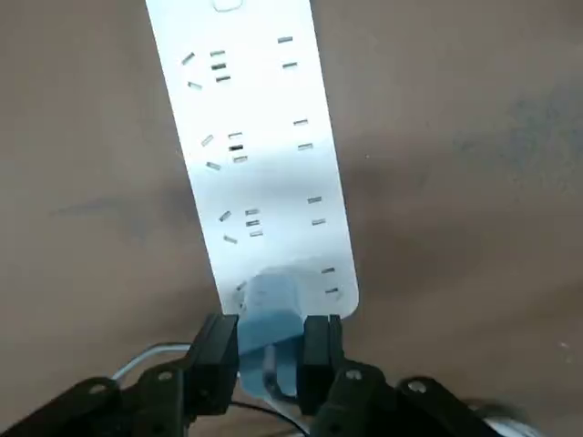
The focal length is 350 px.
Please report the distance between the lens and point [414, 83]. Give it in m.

0.205 metres

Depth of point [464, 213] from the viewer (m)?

0.222 metres

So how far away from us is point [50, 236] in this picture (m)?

0.218 metres

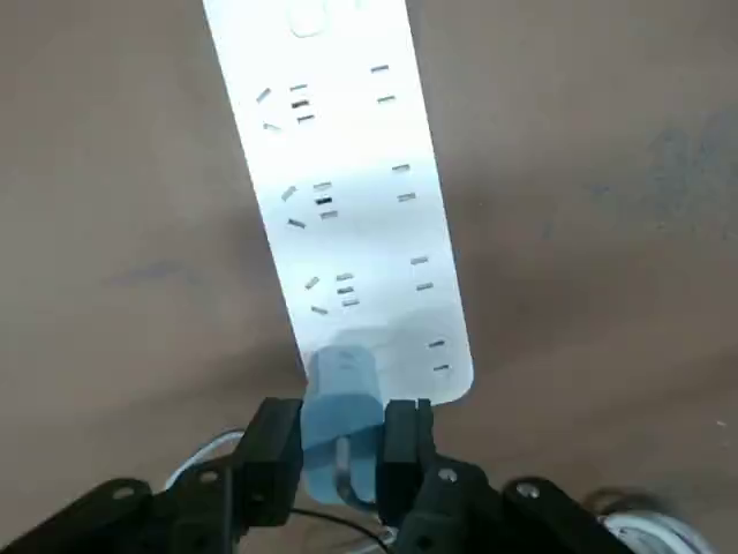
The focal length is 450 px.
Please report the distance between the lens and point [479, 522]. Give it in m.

0.094 metres

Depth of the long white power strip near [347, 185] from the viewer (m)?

0.197 metres

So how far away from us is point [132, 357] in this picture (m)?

0.238 metres

